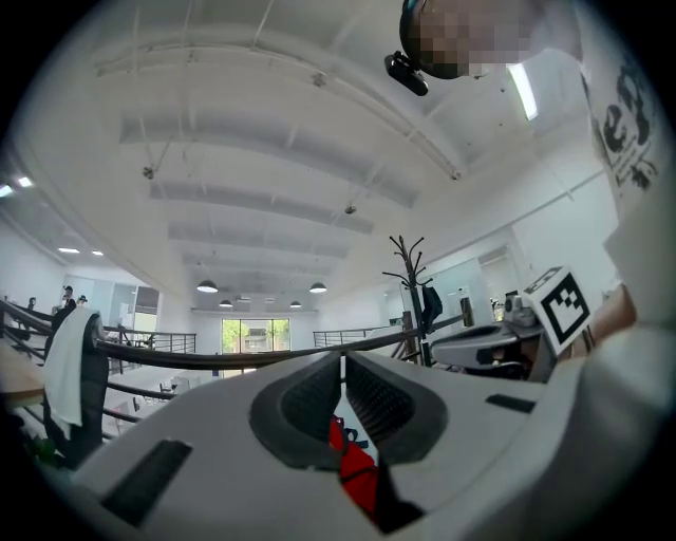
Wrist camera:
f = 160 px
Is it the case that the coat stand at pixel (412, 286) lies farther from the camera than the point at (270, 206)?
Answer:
No
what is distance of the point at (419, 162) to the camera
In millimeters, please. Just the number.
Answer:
2387
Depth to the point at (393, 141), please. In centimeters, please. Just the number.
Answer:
203.6
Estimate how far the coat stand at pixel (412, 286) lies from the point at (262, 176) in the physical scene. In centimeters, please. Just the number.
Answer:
308.1
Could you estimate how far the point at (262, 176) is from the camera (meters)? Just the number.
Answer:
2.555
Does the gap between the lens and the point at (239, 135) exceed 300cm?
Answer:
No
